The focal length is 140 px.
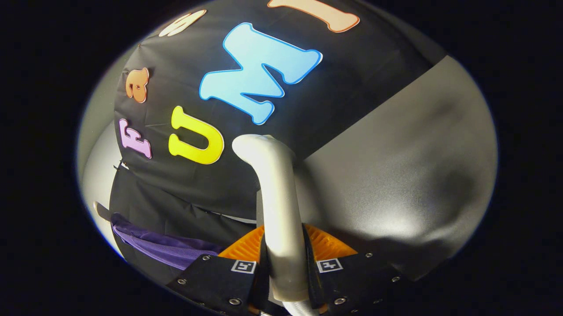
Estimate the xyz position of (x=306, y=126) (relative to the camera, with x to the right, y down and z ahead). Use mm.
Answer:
(73, -150, 489)

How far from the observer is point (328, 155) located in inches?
7.86

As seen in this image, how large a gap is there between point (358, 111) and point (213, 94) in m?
0.503

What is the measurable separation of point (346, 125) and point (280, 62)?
0.330 m

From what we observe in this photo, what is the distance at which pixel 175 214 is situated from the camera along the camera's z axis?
0.794 metres

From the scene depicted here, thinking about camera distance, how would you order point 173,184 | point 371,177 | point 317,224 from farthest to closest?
point 173,184, point 317,224, point 371,177

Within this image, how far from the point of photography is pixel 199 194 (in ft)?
2.552

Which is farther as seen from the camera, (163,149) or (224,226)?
(224,226)

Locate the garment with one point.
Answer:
(162, 246)

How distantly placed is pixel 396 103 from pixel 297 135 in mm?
412

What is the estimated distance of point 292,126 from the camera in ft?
1.629

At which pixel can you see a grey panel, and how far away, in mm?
(396, 175), 109 mm

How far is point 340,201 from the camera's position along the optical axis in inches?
5.98

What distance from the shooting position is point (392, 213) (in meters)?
0.098

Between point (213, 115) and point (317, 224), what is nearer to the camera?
point (317, 224)

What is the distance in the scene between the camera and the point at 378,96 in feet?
1.171

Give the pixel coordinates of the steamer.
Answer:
(275, 206)

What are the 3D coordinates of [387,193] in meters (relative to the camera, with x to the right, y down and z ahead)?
(0.097, 0.032, 0.110)

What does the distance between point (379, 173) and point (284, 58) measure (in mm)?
403

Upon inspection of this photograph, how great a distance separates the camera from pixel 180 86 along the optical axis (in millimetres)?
345
